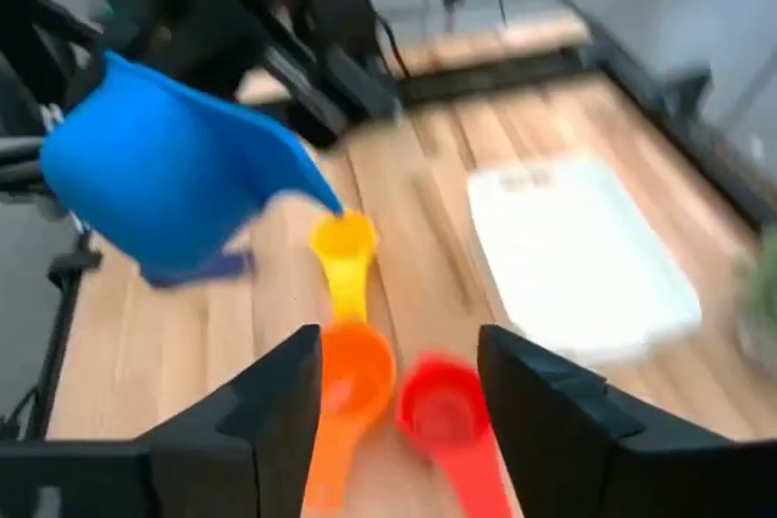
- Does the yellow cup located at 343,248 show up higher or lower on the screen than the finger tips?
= higher
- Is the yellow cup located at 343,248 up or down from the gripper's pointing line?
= down
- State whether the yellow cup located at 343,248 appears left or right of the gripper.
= left
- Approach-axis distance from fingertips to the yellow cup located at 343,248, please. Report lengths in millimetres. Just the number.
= 375
